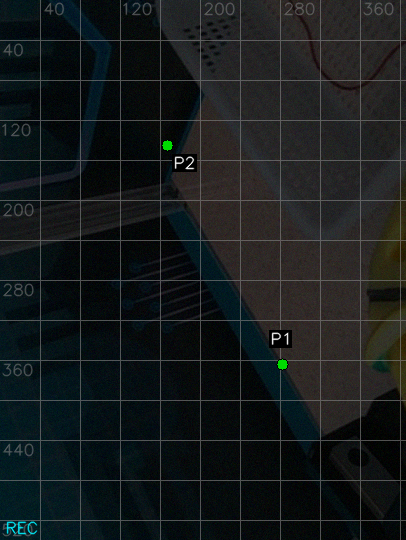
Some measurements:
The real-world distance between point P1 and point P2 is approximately 36.6 cm.
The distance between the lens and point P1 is 76.6 cm.
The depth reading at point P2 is 86.3 cm.
